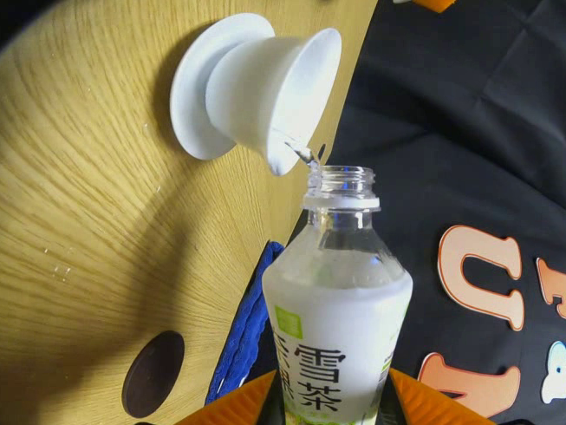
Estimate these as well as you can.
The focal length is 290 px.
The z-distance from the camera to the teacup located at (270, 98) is 6.7 cm.
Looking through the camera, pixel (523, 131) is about 62.8 cm away.
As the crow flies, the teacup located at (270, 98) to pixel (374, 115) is 93.7 cm.
